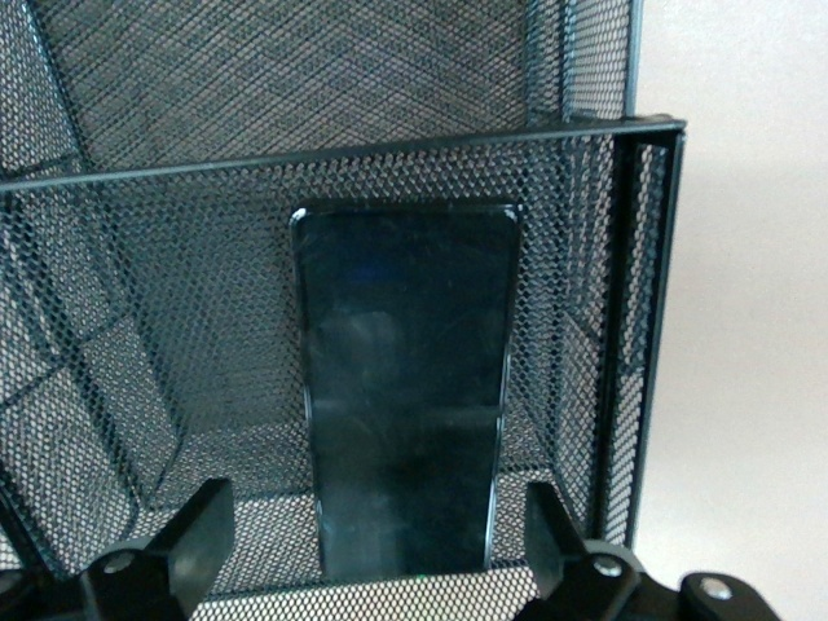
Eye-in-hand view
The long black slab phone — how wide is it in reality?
Approx. 3 inches
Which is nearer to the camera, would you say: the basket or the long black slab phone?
The basket
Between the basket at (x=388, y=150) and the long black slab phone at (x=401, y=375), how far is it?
Approx. 3 inches
